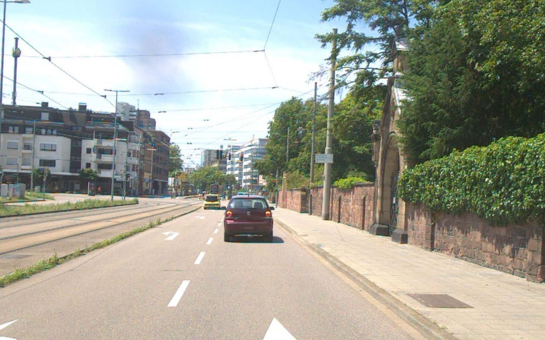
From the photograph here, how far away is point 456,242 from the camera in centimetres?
1694

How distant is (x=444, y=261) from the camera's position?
15188 mm

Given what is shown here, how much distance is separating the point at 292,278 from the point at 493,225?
4.74 metres

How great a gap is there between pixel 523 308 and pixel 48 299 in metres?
6.52

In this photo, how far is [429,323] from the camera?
7830 millimetres

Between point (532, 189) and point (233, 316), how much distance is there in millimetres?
6045

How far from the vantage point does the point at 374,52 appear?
1050 inches

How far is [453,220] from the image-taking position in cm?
1717

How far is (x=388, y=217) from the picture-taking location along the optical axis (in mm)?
25638

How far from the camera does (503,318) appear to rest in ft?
26.7

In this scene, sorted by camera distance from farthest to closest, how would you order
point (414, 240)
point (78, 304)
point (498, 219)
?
point (414, 240)
point (498, 219)
point (78, 304)

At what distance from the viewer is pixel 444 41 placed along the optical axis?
1870 centimetres

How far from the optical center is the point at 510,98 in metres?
19.0

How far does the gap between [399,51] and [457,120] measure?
5644mm

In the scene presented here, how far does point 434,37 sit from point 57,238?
12385 mm

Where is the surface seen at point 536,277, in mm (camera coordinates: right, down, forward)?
(4643, 1798, 12046)

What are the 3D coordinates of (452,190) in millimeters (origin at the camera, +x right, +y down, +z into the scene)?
(4322, 473, 16578)

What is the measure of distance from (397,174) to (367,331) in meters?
18.3

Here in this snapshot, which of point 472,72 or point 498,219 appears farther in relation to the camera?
point 472,72

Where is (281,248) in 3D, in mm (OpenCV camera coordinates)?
(239, 2081, 19274)

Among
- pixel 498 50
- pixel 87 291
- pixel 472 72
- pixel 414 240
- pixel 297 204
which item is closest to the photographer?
pixel 87 291

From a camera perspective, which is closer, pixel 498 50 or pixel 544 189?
pixel 544 189

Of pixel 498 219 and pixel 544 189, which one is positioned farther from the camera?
pixel 498 219
